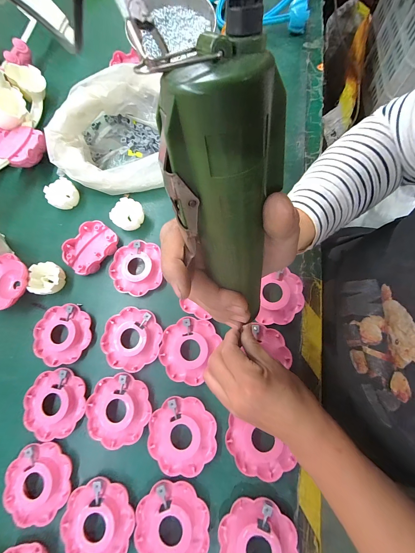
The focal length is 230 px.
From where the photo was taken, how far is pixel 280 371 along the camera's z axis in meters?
0.24

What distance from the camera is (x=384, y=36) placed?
668 millimetres

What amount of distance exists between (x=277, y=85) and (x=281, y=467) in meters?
0.36

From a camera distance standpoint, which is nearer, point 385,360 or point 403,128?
point 385,360

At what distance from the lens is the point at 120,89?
1.224 feet

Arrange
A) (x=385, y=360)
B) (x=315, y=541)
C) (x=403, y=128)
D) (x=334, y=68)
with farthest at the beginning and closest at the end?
1. (x=334, y=68)
2. (x=315, y=541)
3. (x=403, y=128)
4. (x=385, y=360)

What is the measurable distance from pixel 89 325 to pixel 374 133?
42.7 cm

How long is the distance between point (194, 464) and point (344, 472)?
17.2 centimetres

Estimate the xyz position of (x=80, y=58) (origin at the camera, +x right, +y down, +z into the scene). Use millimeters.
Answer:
(-281, -483, 499)

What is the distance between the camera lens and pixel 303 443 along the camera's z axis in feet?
0.71

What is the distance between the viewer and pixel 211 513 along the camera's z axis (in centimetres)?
28.0

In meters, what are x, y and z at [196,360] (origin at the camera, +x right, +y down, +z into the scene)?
(-0.015, 0.112, 0.313)

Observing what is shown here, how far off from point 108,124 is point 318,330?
516mm

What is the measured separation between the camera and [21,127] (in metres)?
0.40

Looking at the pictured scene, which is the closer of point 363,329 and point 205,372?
point 363,329

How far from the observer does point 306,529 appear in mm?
270

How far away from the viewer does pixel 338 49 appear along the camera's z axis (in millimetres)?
682

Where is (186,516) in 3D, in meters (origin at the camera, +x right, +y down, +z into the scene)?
(-0.025, 0.276, 0.275)

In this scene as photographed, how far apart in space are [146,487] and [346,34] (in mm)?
1176

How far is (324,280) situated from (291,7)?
0.51m

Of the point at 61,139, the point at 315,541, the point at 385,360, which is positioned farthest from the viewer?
the point at 61,139

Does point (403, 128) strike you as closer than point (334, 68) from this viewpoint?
Yes

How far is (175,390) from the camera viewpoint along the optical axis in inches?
12.95
